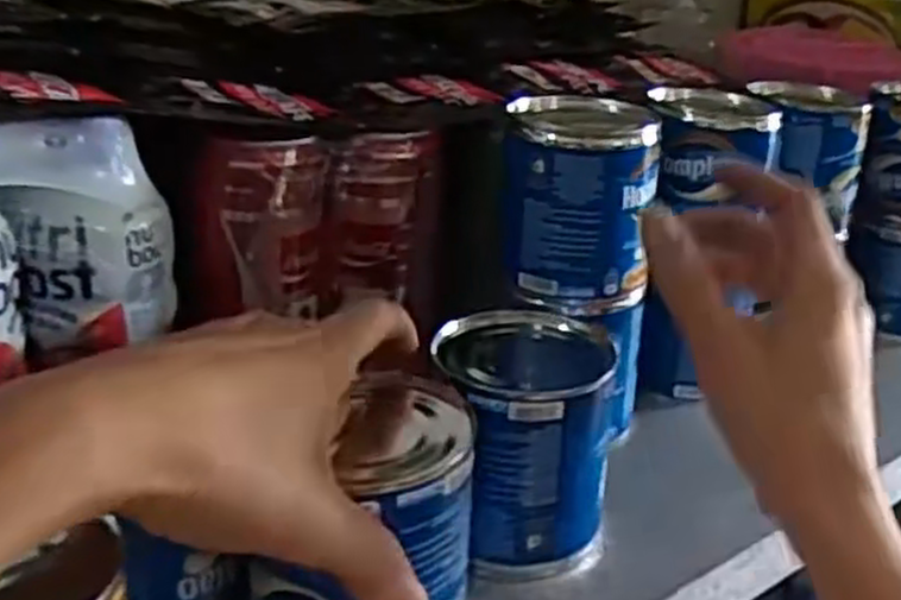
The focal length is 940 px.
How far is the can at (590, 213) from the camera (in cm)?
44.2
